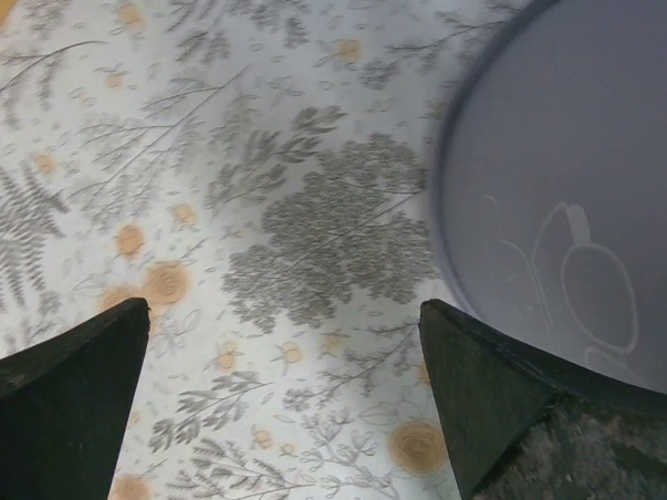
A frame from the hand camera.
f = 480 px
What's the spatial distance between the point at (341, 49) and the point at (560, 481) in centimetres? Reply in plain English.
Best guess: 26 cm.
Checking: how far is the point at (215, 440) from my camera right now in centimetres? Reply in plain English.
Looks like 34 cm.
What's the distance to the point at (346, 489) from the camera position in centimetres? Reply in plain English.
Close to 34 cm.
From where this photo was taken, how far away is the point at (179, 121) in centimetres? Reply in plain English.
Estimated at 30 cm.
